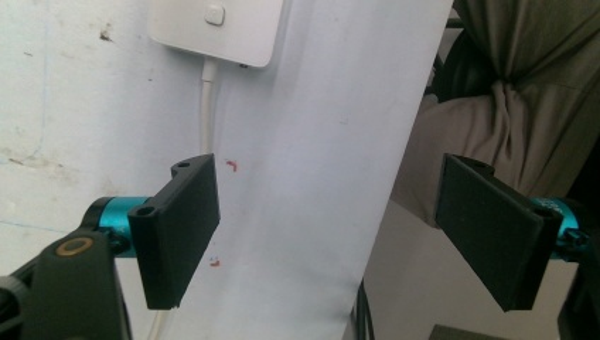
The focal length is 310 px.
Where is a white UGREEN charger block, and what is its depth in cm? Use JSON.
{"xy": [221, 29], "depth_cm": 21.0}
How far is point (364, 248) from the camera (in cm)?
29.7
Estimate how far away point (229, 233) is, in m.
0.281
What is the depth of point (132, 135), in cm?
25.1
